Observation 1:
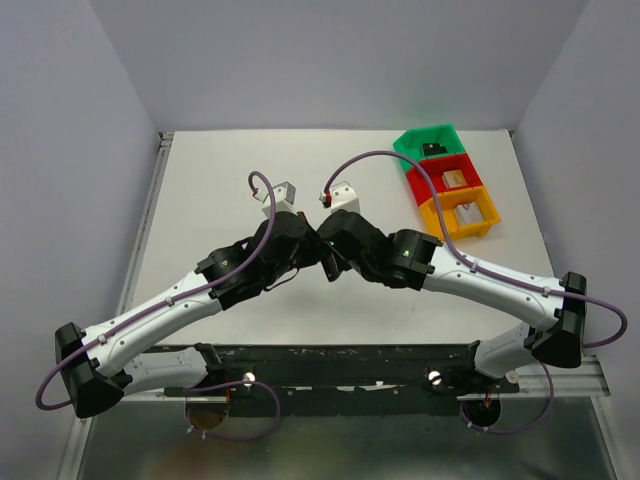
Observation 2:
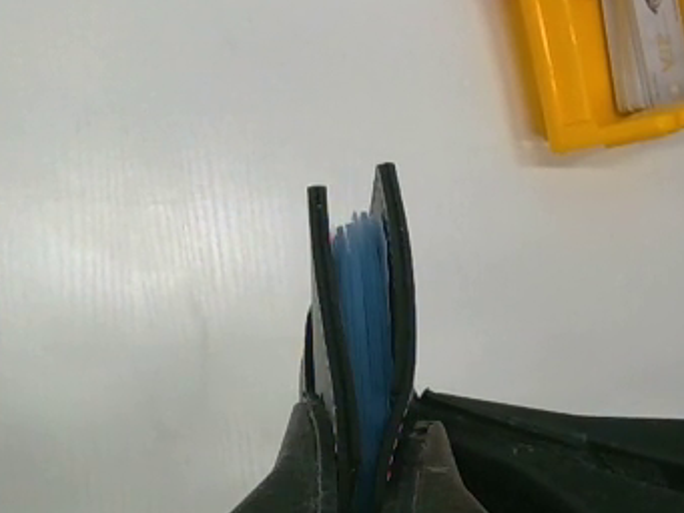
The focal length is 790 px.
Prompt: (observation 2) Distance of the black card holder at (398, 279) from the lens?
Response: ~13.5 centimetres

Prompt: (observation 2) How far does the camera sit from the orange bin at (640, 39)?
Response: ~53.7 centimetres

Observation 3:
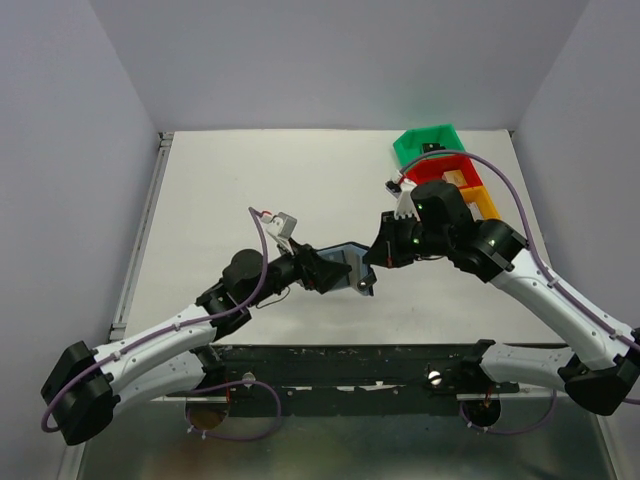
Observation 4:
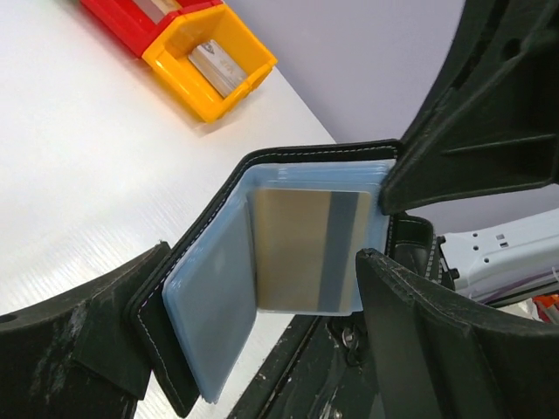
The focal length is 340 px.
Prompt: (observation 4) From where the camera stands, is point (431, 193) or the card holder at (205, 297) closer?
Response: the card holder at (205, 297)

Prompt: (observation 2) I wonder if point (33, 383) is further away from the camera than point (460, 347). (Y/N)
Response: N

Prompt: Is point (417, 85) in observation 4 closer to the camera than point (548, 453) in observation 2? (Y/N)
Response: N

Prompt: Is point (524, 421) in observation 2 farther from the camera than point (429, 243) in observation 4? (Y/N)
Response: N

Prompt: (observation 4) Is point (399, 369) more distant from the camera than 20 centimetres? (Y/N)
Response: N

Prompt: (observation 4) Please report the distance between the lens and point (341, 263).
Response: ~17.3 centimetres

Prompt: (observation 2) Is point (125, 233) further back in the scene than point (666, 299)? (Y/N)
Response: N

